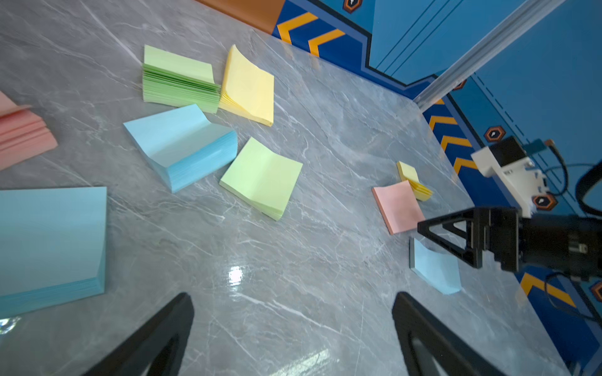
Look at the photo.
Question: What horizontal direction, left or right, takes the pink page at x=396, y=199 to the green page at x=168, y=61 in this picture?
Answer: Left

Question: Which way in the image should the gripper move, vertically, to back off from the green page at x=168, y=61? Reply with up or down.
Answer: Down

Question: Toward which side of the picture must the blue page at x=53, y=222 be pushed to come into line with the gripper?
Answer: Right

Question: Up or down in the image: which way must the green page at x=168, y=61 move to reach the blue page at x=53, y=222?
Answer: Down

Question: depth check: moving the blue page at x=53, y=222 to the green page at x=168, y=61, does it go closer to the camera or farther from it?
Answer: Farther

Question: In comparison to the pink page at x=396, y=199, how is the blue page at x=53, y=222 placed relative to the camera: closer or farther?
Answer: Closer

Question: Going by the picture alone, is the pink page at x=396, y=199 up or down from the green page at x=168, y=61? One word.
Answer: Down

